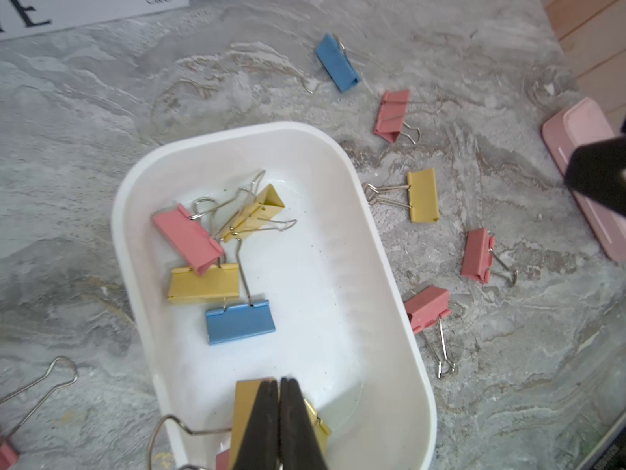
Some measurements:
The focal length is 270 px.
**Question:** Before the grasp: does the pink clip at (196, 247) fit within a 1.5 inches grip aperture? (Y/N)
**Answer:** Y

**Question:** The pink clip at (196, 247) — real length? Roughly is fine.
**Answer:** 2 inches

